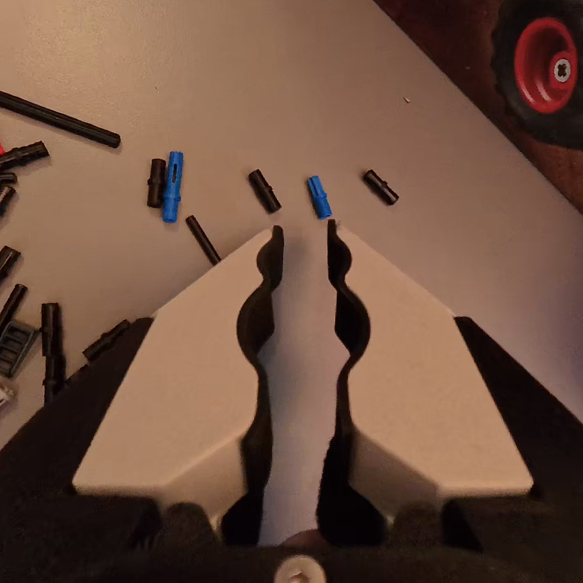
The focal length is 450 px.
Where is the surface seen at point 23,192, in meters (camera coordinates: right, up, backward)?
(-0.084, 0.032, -0.144)

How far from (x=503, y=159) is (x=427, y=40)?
0.061m

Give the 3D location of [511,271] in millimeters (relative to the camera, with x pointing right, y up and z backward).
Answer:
(95, 9, -191)

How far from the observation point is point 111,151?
0.496 feet

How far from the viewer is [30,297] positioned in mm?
142

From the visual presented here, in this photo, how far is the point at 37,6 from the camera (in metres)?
0.147

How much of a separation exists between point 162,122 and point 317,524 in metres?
0.151

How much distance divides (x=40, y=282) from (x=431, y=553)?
13.5cm

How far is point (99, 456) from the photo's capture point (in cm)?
6.9

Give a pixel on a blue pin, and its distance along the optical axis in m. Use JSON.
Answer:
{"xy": [319, 197], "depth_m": 0.165}

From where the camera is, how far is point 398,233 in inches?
7.01

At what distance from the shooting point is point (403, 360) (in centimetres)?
8.4

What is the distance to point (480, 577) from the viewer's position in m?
0.051

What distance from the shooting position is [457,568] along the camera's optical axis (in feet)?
0.170
